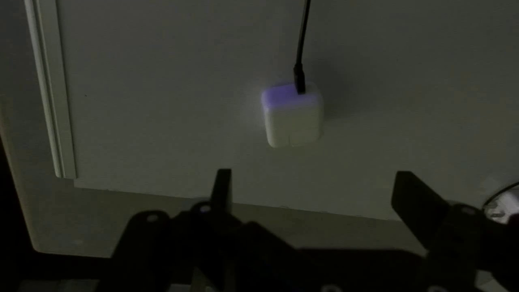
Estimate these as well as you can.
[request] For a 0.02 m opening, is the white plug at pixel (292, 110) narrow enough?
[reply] No.
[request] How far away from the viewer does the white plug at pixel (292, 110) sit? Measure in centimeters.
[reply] 22.5 cm.
